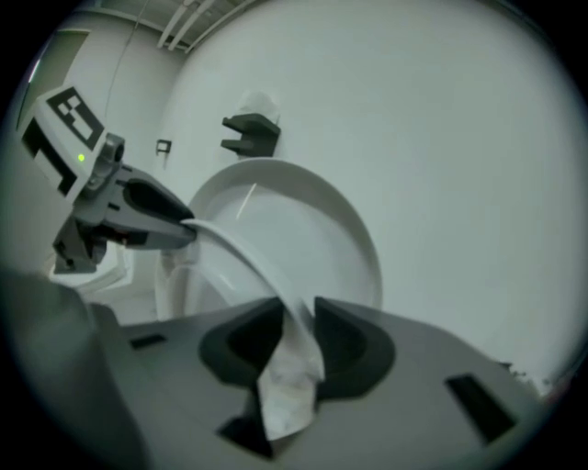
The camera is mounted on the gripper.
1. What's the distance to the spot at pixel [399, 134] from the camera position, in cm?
Around 22.4 centimeters.
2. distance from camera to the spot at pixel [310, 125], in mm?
309 millimeters from the camera.
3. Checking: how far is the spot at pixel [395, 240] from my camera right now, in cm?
I'd estimate 26.3 centimeters.
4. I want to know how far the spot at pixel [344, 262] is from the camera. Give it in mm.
148 millimeters from the camera.
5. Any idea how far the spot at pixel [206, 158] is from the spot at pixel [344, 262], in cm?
~71.7 centimeters
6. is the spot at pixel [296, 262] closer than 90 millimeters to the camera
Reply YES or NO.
NO.
